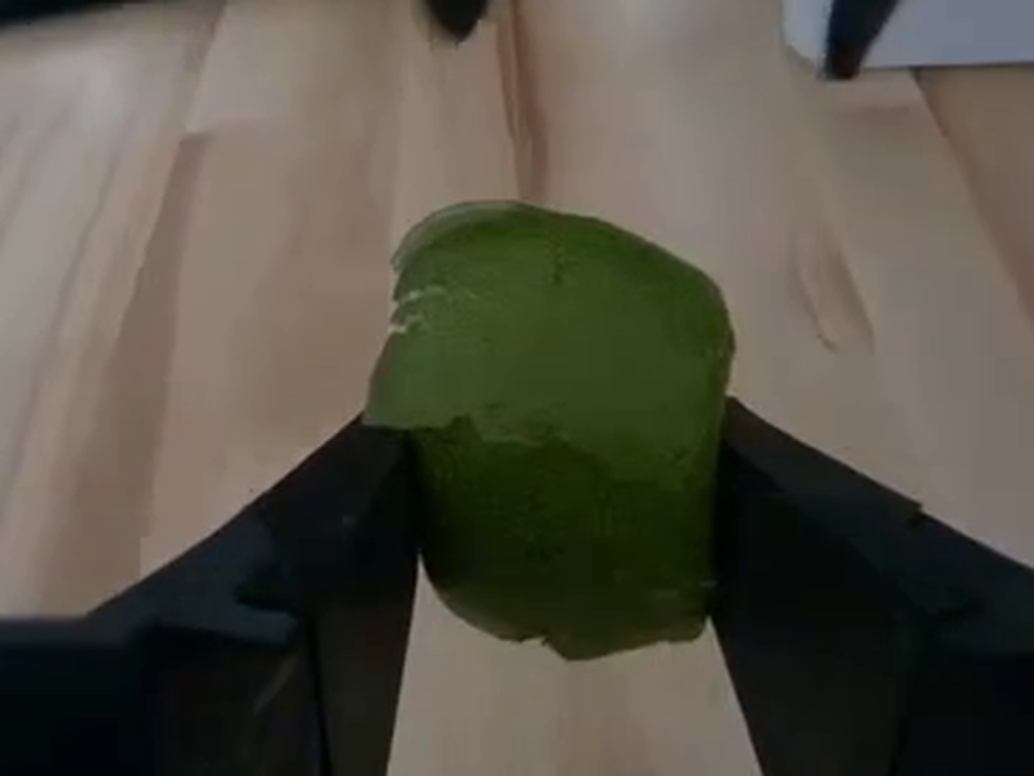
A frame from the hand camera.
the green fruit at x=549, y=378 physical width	0.037 m
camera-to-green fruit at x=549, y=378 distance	0.094 m
